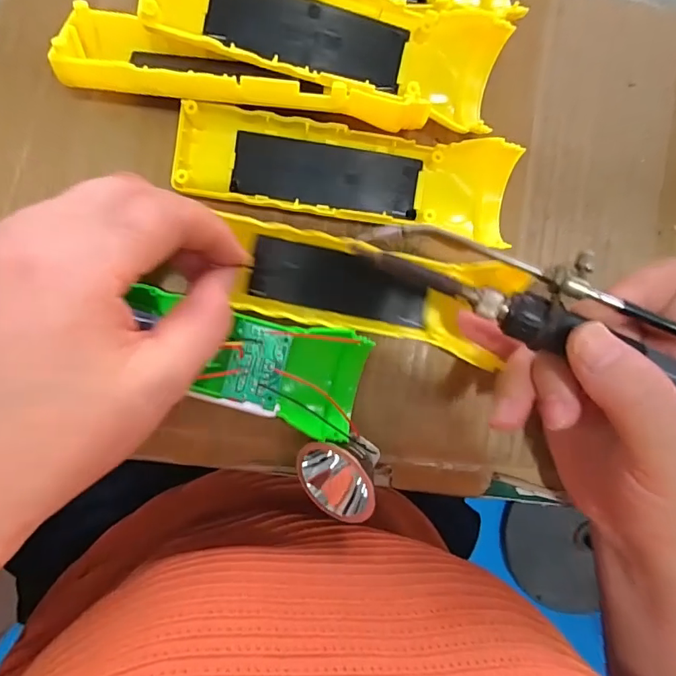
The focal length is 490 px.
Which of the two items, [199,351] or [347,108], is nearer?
[199,351]

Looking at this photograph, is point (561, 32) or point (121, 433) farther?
point (561, 32)

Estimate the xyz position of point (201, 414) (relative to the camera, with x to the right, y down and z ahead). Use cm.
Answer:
(-7.0, 3.9, 25.1)

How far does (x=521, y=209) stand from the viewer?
10.53 inches

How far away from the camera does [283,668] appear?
18.5cm

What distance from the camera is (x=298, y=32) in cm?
33.6

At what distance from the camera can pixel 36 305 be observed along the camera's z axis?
0.135 metres

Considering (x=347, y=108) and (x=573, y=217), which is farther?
(x=573, y=217)

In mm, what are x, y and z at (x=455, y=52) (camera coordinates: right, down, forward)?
(57, -139, 238)

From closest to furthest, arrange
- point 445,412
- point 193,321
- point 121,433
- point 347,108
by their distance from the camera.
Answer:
1. point 121,433
2. point 193,321
3. point 347,108
4. point 445,412

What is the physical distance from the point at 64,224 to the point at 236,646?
0.535 feet

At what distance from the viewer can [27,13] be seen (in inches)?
9.06

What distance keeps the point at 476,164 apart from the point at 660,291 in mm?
101

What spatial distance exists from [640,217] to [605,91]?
73mm

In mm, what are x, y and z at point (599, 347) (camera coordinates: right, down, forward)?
(94, 3, 176)

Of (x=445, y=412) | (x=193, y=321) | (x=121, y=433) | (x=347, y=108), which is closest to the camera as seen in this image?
(x=121, y=433)

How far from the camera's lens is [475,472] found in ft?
0.894

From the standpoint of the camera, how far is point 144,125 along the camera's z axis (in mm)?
244

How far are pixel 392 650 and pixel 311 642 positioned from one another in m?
0.033

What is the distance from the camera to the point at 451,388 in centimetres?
26.4

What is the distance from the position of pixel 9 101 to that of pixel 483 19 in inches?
8.85

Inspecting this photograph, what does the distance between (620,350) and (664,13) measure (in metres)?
0.231

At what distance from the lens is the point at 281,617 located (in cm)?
20.1
